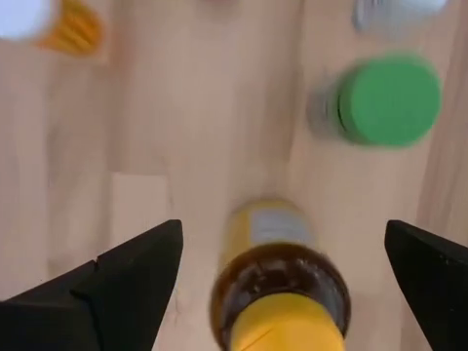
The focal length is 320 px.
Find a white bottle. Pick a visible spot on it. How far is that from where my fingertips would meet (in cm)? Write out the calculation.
Where the fingertips would meet: pixel (288, 230), depth ≈ 10.9 cm
White bottle: pixel (387, 18), depth ≈ 22.8 cm
Ahead = object depth − fingertip depth = 22.8 − 10.9 = 11.9 cm
Right of the fingertips ≈ 8.4 cm
Down from the fingertips ≈ -13.4 cm
Total distance = √(ahead² + right² + down²) = √(11.9² + 8.4² + (-13.4)²) = 19.8 cm
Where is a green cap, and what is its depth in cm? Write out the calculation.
Location: (391, 91)
Edge pixels: (338, 100), (441, 100)
Span in the image = 441 − 338 = 103 px
Real span ≈ 4.7 cm
Distance from the camera = focal length × real span / span in the image = 320 × 4.7 / 103 = 14.6 cm
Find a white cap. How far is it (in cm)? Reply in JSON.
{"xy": [14, 19], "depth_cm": 15.8}
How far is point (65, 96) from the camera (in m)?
0.227
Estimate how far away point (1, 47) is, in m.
0.220
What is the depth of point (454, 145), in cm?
24.5
